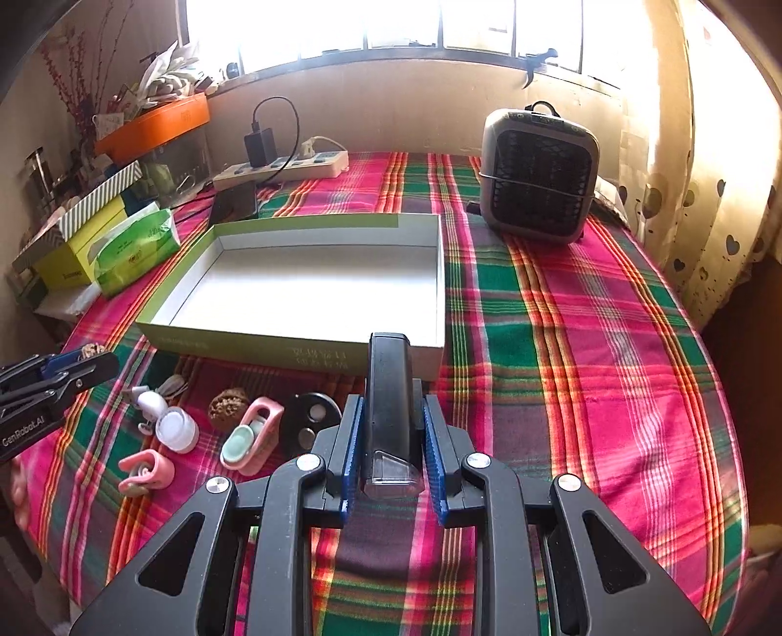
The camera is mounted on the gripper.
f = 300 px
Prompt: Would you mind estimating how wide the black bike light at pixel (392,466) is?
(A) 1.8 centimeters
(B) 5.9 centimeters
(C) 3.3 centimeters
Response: (A) 1.8 centimeters

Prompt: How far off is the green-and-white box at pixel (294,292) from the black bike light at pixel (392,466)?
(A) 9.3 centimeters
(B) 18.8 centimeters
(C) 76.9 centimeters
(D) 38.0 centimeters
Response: (B) 18.8 centimeters

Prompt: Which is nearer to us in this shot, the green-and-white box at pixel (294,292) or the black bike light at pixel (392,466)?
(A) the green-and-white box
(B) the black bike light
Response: (B) the black bike light

